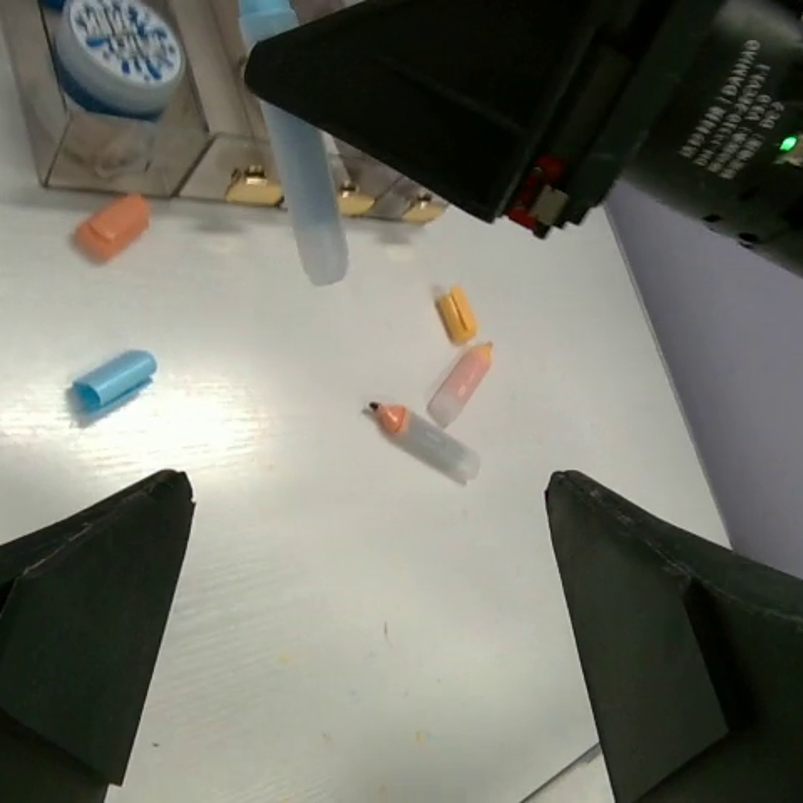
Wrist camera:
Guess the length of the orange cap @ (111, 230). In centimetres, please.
4.6 centimetres.
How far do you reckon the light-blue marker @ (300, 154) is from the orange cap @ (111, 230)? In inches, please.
8.7 inches.
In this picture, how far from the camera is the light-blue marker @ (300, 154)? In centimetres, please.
19.1 centimetres.
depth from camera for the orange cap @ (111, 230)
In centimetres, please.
36.5 centimetres.
